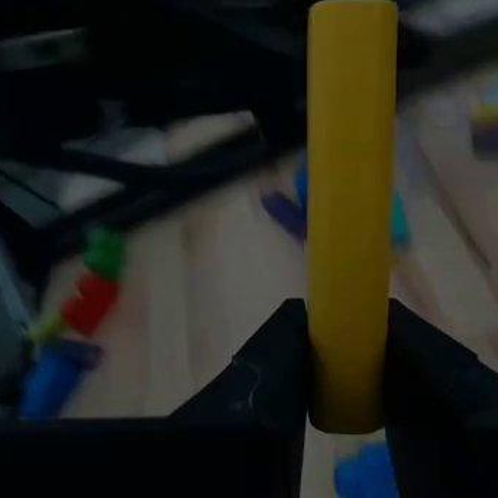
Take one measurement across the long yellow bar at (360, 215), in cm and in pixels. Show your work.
Actual span ≈ 1.5 cm
Endpoints: (307, 215), (390, 216)
Span in the image = √((390 - 307)² + (216 - 215)²) = 83 px
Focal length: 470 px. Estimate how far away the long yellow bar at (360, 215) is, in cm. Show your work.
Depth = focal length · actual span / span in the image = 470 · 1.5 / 83 = 8.5 cm
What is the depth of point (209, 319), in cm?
46.9
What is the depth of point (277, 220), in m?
0.516
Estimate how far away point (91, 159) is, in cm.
53.8
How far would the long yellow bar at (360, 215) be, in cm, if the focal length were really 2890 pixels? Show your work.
Depth = focal length · actual span / span in the image = 2890 · 1.5 / 83 = 52.2 cm
